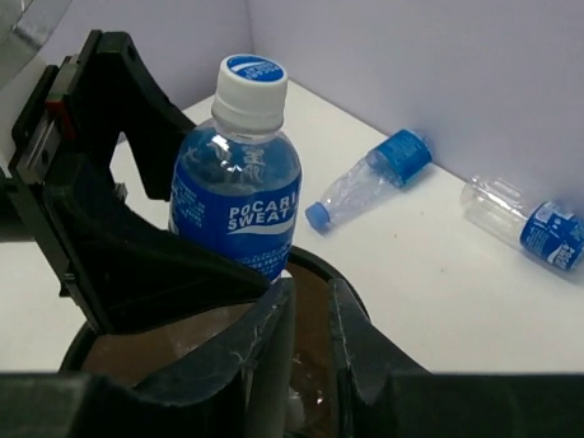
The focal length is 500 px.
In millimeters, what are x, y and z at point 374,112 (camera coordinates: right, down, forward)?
(135, -173, 809)

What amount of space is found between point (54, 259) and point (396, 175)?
55.8 cm

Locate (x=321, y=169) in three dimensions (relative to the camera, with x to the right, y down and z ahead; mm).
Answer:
(46, -76, 777)

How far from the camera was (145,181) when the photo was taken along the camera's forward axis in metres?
0.295

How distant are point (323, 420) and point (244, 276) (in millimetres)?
228

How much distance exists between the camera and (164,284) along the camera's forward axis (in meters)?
0.236

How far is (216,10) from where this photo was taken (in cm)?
94.4

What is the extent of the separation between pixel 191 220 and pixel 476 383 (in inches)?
8.53

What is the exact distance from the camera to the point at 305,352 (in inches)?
16.25

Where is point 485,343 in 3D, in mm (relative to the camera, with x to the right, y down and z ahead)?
(216, 139, 541)

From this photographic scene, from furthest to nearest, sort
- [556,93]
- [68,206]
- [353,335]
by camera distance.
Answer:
1. [556,93]
2. [68,206]
3. [353,335]

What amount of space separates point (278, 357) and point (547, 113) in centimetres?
54.3

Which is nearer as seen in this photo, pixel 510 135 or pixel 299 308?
pixel 299 308

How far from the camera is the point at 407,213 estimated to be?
691mm

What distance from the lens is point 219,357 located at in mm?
87

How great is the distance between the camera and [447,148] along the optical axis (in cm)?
71.2

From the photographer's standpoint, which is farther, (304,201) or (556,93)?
(304,201)

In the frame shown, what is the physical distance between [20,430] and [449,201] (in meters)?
0.703

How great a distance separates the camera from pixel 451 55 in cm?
62.1

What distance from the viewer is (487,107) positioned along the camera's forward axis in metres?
0.612

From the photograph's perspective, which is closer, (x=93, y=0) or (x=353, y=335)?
(x=353, y=335)

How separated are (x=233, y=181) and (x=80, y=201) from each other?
65 mm

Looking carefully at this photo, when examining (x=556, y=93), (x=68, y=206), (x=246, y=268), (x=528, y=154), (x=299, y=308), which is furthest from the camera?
(x=528, y=154)
